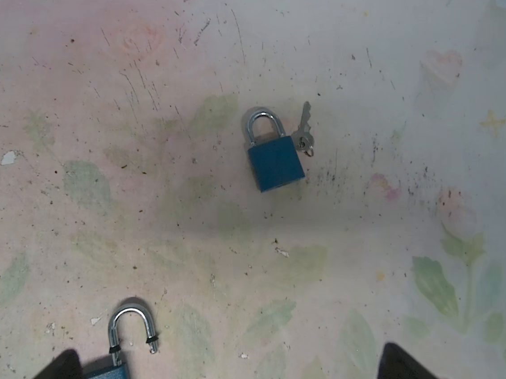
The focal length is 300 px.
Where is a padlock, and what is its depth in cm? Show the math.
Position in the image: (276, 167)
Edge pixels: (256, 108), (283, 185)
Apparent size = √((283 - 256)² + (185 - 108)²) = 82 px
True size ≈ 6.6 cm
Depth = focal length · true size / apparent size = 300 · 6.6 / 82 = 24.1 cm
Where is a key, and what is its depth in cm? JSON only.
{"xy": [303, 139], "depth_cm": 25.7}
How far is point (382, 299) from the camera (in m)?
0.244
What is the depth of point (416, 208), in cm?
25.9
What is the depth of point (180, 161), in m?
0.250
